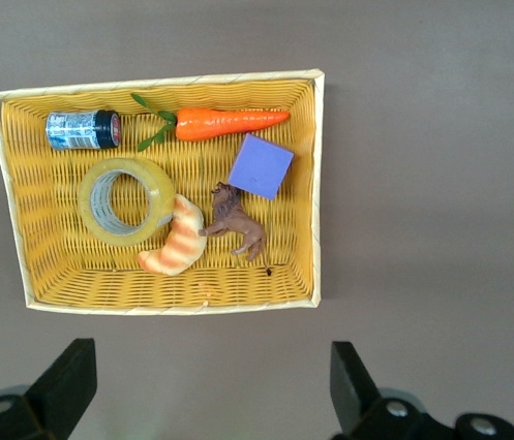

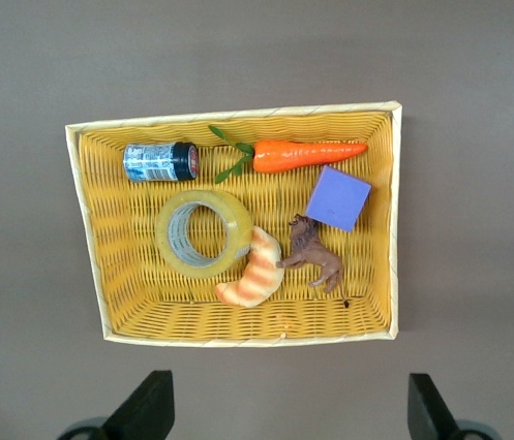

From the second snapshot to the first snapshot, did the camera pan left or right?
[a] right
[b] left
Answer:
[a]
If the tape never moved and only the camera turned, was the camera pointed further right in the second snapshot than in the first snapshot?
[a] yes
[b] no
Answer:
[b]
